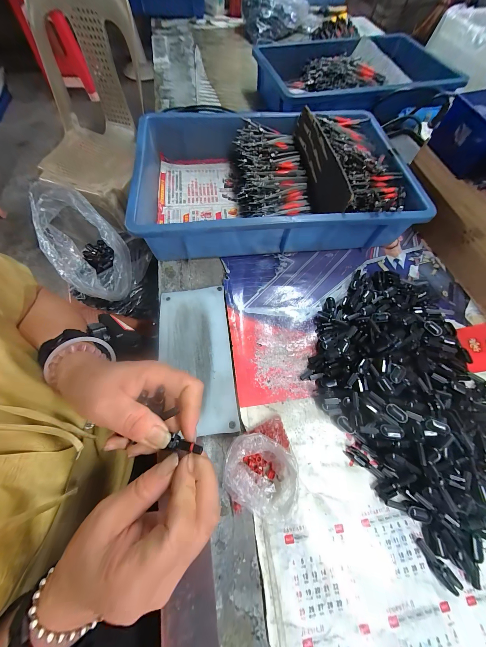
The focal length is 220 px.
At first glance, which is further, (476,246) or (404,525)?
(476,246)

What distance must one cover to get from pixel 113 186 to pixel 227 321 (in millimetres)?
845

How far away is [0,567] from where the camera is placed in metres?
0.166

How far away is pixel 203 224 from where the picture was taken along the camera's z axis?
29.1 centimetres

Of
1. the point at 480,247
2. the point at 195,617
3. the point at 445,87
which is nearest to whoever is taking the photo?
the point at 195,617

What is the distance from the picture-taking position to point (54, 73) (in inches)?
33.68

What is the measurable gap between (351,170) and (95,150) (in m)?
1.170

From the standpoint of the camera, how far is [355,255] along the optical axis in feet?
1.259

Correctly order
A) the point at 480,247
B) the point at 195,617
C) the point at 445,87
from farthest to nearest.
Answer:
1. the point at 445,87
2. the point at 480,247
3. the point at 195,617

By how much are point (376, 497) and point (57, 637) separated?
29.0 cm

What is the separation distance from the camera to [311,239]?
34.4cm

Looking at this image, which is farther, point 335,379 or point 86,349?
point 335,379

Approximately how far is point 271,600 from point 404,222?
0.466 meters

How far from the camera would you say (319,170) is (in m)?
0.359

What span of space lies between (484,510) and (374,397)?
5.93 inches

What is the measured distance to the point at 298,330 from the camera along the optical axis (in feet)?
1.046

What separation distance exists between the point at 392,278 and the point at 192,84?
0.781m

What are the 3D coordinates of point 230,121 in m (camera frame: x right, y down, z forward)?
(-0.024, -0.382, 0.417)

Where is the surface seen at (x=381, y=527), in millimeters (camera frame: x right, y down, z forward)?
(144, 213, 230)

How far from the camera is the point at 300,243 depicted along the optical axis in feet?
1.152

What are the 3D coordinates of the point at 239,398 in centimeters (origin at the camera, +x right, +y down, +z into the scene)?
(-0.4, 9.4, 27.5)

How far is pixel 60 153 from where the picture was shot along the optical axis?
860 millimetres

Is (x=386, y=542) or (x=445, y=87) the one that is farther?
(x=445, y=87)
